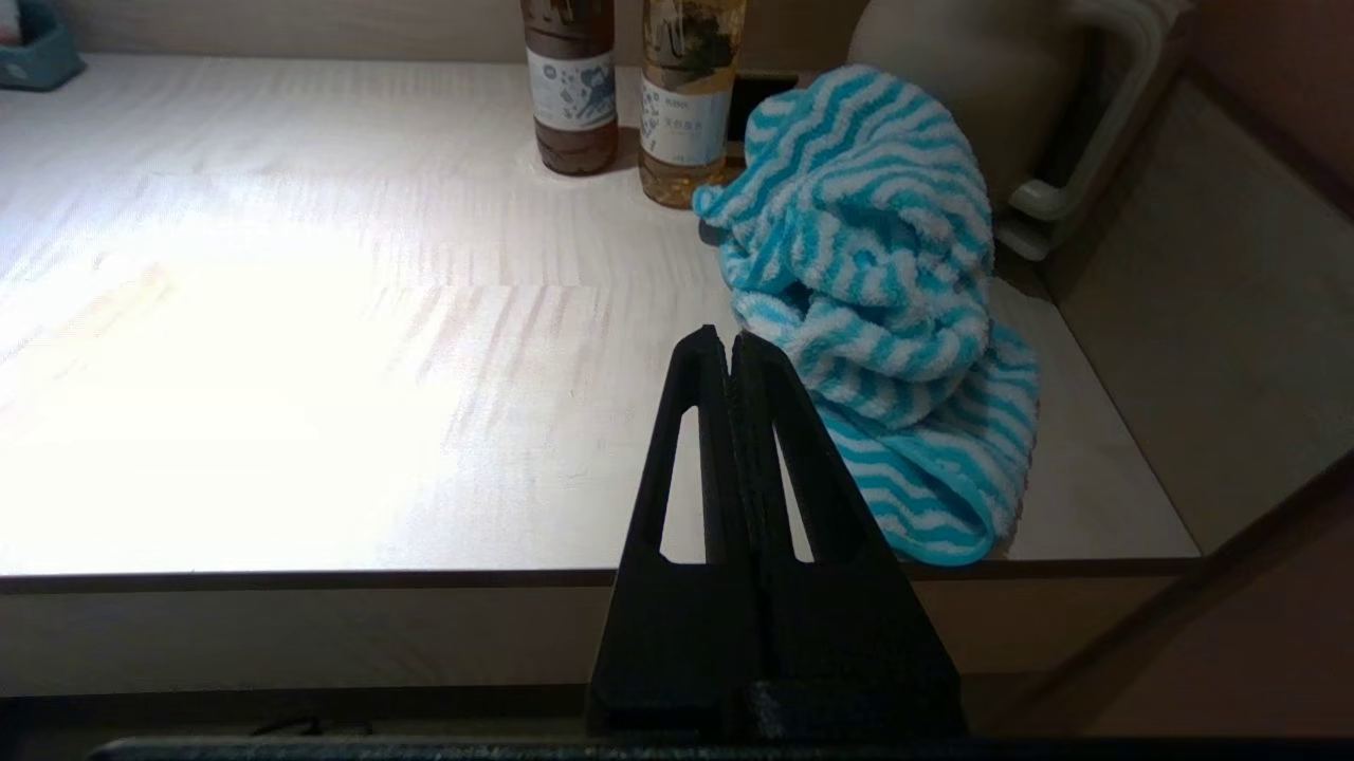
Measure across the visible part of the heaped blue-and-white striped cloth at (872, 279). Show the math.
True size ≈ 27.9 cm
Edges: (797, 91), (982, 556)
Apparent size = √((982 - 797)² + (556 - 91)²) = 500 px
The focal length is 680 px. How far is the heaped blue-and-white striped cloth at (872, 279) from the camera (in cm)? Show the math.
Distance = focal length · true size / apparent size = 680 · 27.9 / 500 = 37.9 cm
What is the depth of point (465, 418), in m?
0.380
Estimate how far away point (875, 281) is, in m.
0.329
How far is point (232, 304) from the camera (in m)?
0.430
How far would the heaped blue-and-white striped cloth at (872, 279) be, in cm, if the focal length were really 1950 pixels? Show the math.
Distance = focal length · true size / apparent size = 1950 · 27.9 / 500 = 108.8 cm
